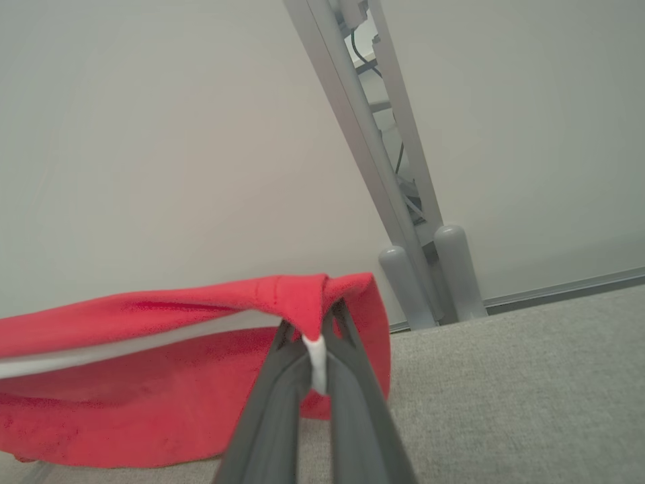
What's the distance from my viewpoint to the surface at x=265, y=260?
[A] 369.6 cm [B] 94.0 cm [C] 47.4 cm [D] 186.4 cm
C

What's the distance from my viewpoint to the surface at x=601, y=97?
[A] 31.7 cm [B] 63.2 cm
A

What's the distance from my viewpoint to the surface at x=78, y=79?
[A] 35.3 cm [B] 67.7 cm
A

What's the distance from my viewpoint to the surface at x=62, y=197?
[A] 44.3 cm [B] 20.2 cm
A

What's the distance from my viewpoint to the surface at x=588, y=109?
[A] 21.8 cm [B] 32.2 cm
B

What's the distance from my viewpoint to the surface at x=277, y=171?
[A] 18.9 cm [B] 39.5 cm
B

